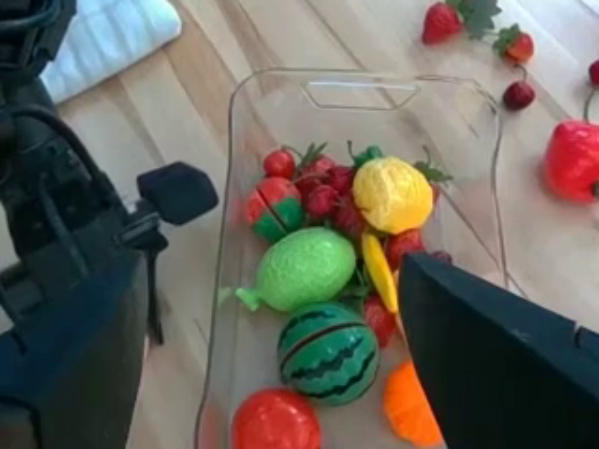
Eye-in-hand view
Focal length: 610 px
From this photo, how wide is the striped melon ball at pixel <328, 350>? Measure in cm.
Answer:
About 6.0 cm
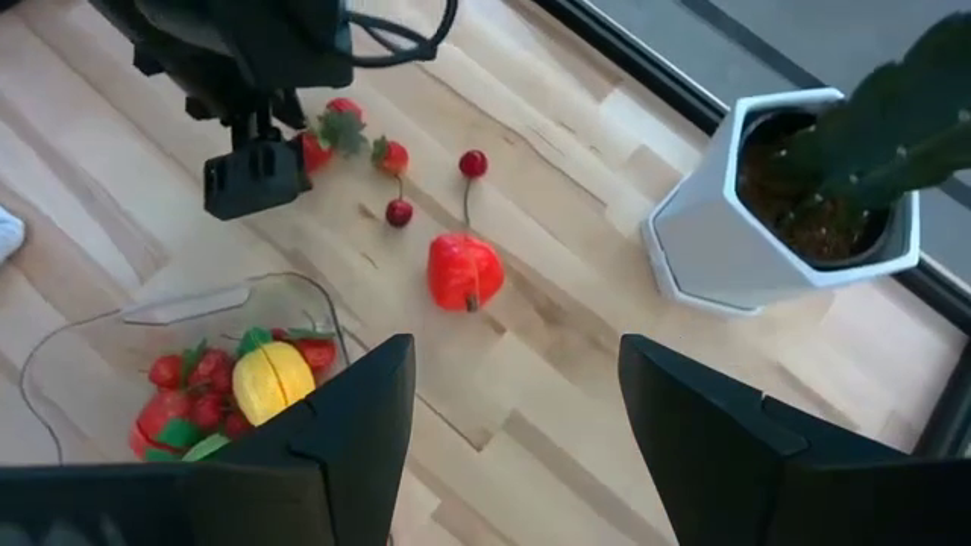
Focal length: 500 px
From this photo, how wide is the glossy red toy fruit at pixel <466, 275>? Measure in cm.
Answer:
About 5.8 cm
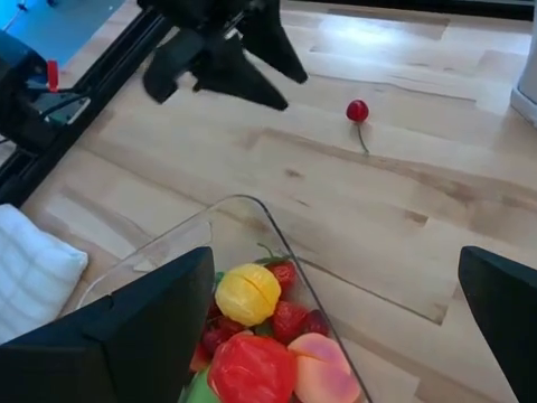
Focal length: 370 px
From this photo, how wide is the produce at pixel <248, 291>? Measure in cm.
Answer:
About 4.7 cm
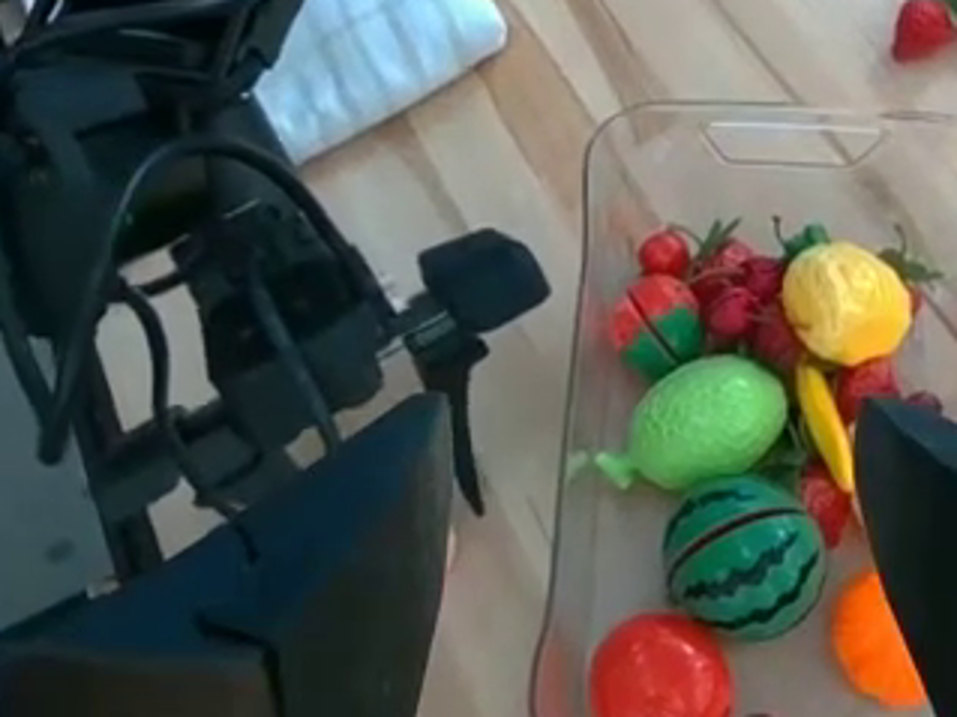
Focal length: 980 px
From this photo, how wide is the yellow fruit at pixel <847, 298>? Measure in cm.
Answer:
About 5.1 cm
